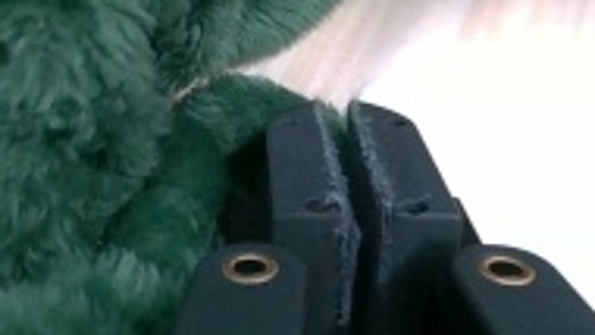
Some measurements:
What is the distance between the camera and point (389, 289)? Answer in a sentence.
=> I'd say 7.8cm.
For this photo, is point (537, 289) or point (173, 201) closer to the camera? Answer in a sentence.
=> Point (537, 289) is nearer the lens.
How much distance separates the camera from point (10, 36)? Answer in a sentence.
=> The depth is 7.5cm.
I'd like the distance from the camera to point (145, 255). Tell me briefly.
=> Maybe 8.6cm.
